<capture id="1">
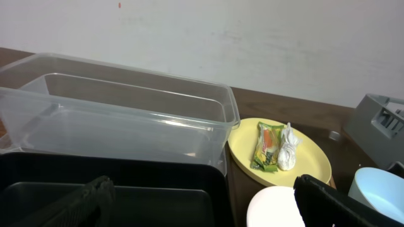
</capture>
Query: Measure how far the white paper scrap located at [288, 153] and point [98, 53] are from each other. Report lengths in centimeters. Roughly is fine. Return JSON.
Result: {"value_cm": 55}
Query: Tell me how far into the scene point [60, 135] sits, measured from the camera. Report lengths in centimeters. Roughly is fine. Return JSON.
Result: {"value_cm": 28}
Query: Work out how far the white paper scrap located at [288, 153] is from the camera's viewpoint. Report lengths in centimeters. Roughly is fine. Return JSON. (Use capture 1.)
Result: {"value_cm": 35}
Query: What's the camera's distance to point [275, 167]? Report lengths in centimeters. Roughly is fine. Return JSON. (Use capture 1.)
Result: {"value_cm": 34}
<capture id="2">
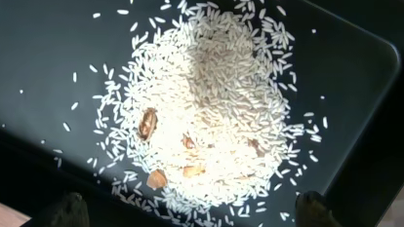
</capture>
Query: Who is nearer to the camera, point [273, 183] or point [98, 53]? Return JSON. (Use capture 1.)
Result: {"value": "point [273, 183]"}
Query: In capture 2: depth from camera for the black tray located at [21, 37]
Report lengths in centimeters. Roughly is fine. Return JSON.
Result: {"value_cm": 19}
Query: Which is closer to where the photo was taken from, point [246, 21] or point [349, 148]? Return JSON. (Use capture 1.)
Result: {"value": "point [349, 148]"}
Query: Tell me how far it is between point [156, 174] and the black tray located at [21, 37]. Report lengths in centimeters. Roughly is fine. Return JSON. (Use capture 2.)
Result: {"value_cm": 12}
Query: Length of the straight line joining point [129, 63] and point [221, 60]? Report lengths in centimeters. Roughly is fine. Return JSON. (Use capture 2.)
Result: {"value_cm": 6}
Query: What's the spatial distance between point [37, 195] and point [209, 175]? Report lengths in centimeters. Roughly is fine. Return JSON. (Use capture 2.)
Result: {"value_cm": 11}
